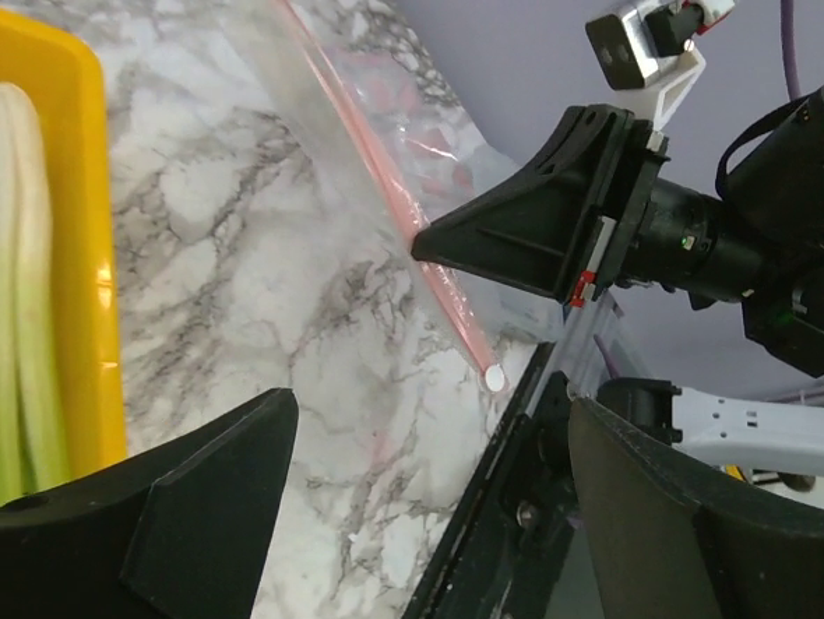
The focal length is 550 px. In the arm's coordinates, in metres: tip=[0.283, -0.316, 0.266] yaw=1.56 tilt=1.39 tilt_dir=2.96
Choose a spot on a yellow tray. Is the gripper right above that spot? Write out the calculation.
Yellow tray: pixel (45, 59)
Spot straight below the gripper: (132, 509)
Offset right in the picture ≈ -0.113 m
Offset up in the picture ≈ 0.215 m
Picture right, in the arm's axes = (cos(yaw), sin(yaw)) = (cos(1.56), sin(1.56)) = (0.011, 1.000)
Picture up, in the arm's axes = (-sin(yaw), cos(yaw)) = (-1.000, 0.011)
Move = offset right × picture right + offset up × picture up = -0.113 × (0.011, 1.000) + 0.215 × (-1.000, 0.011) = (-0.216, -0.111) m
New position = tip + move = (0.283, -0.316) + (-0.216, -0.111) = (0.067, -0.427) m
Distance to move = √((-0.216)² + (-0.111)²) = 0.243 m
Lined up (within 0.02 m)? 0.243 ≥ 0.02, so no
